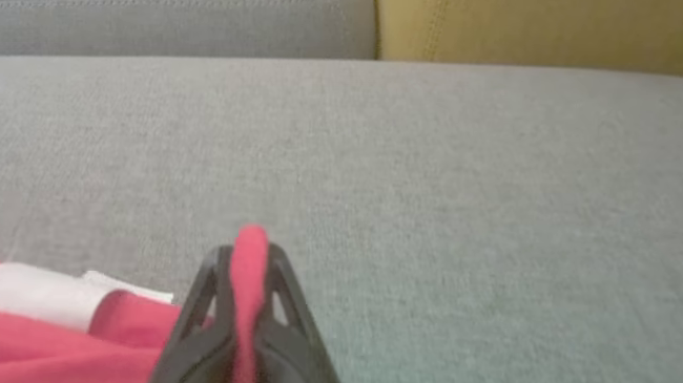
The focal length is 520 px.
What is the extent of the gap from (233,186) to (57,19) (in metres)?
0.317

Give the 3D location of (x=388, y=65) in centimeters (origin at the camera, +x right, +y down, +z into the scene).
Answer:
(2.7, -7.7, 33.3)

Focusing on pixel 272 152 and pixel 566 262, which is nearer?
pixel 566 262

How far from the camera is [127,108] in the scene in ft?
0.833

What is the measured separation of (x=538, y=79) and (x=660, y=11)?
14.5 cm

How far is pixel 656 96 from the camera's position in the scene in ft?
1.080

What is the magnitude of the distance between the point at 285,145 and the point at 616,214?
0.463 feet

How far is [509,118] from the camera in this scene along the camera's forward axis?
0.285 metres

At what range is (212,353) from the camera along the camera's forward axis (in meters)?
0.073

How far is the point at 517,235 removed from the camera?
0.218m

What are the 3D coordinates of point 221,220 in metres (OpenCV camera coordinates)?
(-0.048, 0.012, 0.201)

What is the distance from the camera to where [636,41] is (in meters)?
0.425

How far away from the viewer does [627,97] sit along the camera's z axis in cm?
32.2

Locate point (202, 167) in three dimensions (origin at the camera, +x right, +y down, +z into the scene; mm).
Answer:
(-61, -11, 223)

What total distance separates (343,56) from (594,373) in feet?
1.205

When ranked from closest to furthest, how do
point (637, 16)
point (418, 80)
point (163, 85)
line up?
1. point (163, 85)
2. point (418, 80)
3. point (637, 16)

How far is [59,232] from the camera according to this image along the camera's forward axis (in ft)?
0.610

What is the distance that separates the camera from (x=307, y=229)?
204mm

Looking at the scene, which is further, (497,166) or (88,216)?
(497,166)

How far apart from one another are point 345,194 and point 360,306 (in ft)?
0.182

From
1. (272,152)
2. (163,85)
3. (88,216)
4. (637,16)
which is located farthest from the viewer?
(637,16)

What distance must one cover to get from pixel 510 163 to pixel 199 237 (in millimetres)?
145
